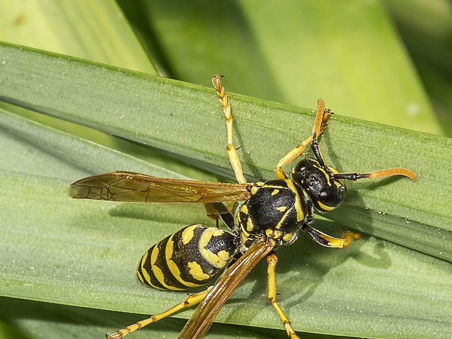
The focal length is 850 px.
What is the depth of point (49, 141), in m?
0.06
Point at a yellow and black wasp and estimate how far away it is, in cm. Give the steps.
Position in the image: (235, 244)
Opposite edges: (107, 335), (404, 168)
Size in the image = sqrt((404 - 107)^2 + (335 - 168)^2) = 341 px
Actual size: about 2.4 cm
Depth = focal length * actual size / size in the image = 850 * 2.4 / 341 = 6.0 cm
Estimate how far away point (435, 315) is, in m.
0.06
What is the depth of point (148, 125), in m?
0.06
